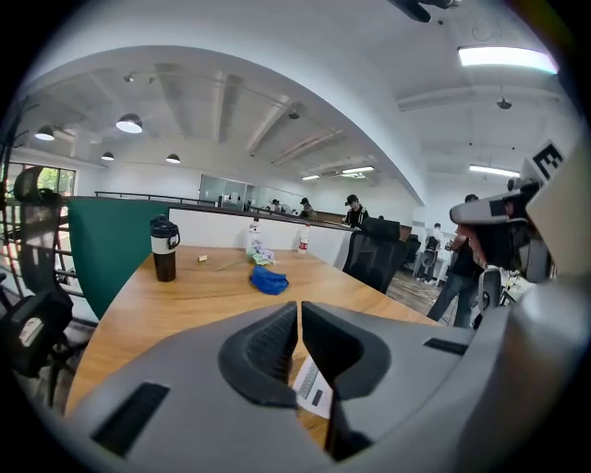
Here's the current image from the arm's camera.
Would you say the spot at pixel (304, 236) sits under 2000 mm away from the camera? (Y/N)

Y

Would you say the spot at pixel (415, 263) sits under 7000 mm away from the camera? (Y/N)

Y

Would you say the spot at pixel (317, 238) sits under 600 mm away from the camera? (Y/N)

N

